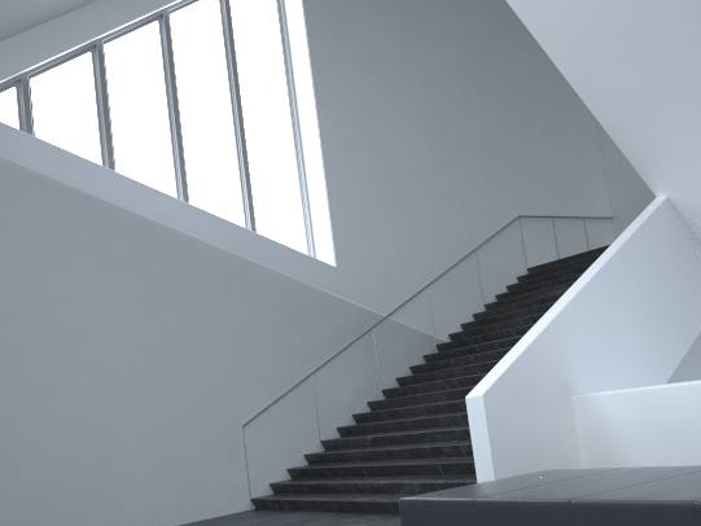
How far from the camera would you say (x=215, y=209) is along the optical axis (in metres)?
19.3

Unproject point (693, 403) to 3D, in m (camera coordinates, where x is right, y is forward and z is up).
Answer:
(3.51, 11.58, -1.44)

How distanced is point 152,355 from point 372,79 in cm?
711

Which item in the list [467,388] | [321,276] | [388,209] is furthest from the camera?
[388,209]

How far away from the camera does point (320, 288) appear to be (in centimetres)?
1966

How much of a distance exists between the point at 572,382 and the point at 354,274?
7.28 meters

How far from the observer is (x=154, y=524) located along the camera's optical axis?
16853mm

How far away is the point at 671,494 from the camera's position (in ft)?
22.2

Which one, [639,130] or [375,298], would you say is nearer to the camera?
[639,130]

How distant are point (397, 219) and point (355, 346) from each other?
105 inches

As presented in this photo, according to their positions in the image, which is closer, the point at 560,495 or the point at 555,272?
the point at 560,495

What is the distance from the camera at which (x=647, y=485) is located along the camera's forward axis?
24.5 feet

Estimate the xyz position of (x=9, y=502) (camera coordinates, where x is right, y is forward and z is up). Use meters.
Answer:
(-4.37, 15.53, -3.07)

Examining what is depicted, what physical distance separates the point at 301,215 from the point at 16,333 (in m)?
6.01

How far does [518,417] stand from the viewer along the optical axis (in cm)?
1249

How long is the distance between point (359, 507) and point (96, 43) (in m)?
8.41

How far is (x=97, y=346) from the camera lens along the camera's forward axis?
1673 cm

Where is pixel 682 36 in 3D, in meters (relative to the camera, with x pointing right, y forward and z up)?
(3.77, 12.71, 2.57)

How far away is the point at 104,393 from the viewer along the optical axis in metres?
16.7

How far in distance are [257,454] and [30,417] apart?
3747 millimetres

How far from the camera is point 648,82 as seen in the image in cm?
1406

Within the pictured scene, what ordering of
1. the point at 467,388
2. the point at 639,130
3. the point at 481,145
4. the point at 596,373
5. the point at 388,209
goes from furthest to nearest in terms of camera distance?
the point at 481,145 → the point at 388,209 → the point at 467,388 → the point at 639,130 → the point at 596,373

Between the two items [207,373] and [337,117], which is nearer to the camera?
[207,373]
